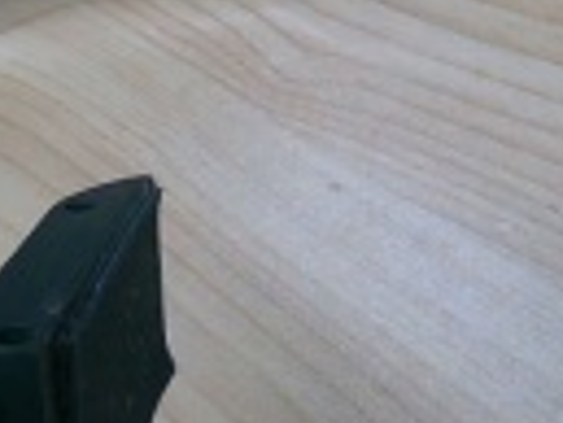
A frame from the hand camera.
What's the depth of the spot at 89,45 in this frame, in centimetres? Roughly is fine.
21 cm
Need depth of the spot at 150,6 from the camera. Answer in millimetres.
211 mm
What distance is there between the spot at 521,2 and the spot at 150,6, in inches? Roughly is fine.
3 in
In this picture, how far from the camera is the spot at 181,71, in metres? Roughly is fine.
0.20 m
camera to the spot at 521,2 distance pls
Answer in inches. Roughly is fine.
8 in
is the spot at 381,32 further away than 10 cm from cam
yep
